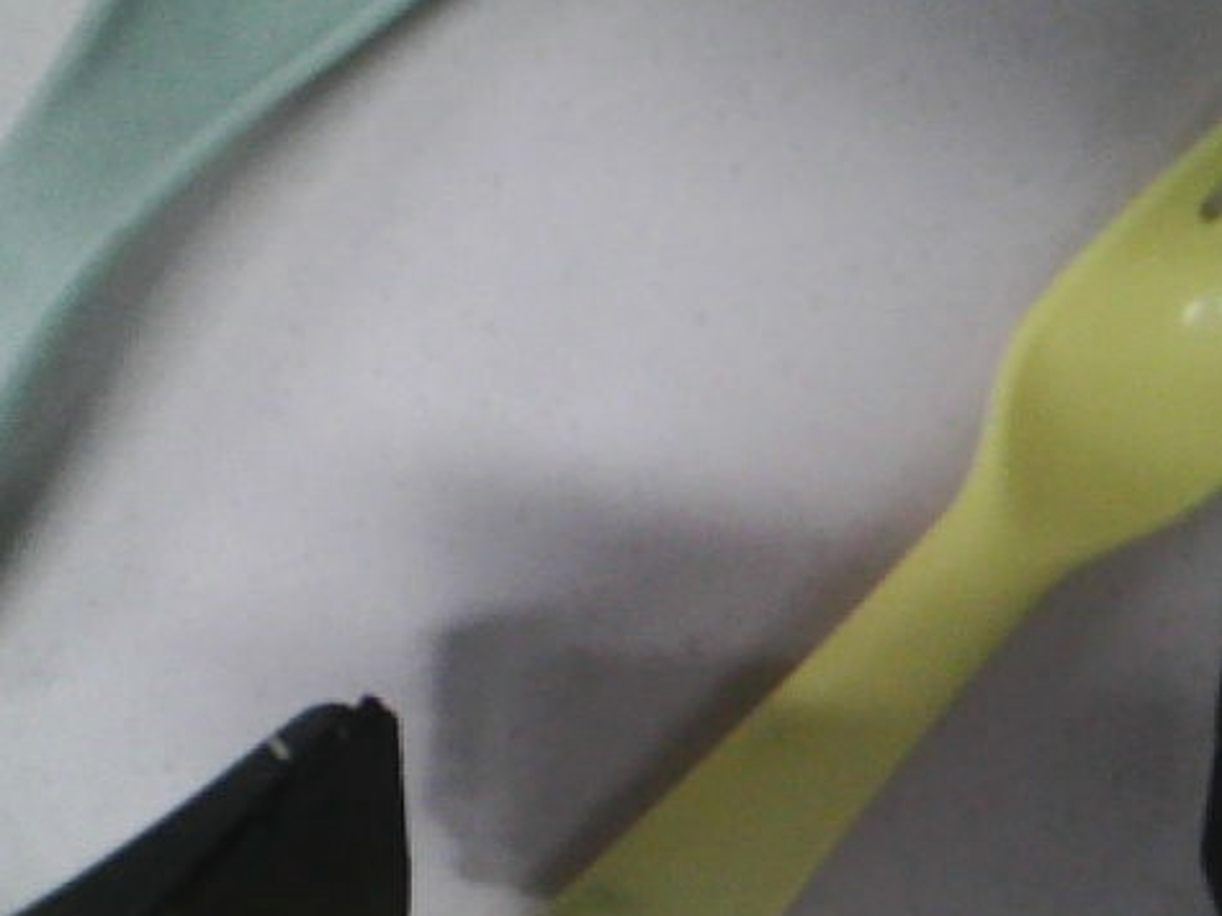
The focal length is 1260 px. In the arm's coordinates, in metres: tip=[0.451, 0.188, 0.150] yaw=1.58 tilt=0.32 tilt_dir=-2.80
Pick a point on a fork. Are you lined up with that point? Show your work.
Fork: pixel (1179, 340)
Spot straight below the gripper: (819, 744)
Error right in the picture ~ 0.036 m
Error up in the picture ~ 0.041 m
Picture right, in the arm's axes = (cos(yaw), sin(yaw)) = (cos(1.58), sin(1.58)) = (-0.009, 1.000)
Picture up, in the arm's axes = (-sin(yaw), cos(yaw)) = (-1.000, -0.009)
Move = error right * picture right + error up * picture up = 0.036 * (-0.009, 1.000) + 0.041 * (-1.000, -0.009) = (-0.041, 0.036) m
Goal = tip + move = (0.451, 0.188) + (-0.041, 0.036) = (0.410, 0.224) m
Length of the move = sqrt((-0.041)**2 + 0.036**2) = 0.055 m
Lined up (within 0.02 m)? 0.055 >= 0.02, so no
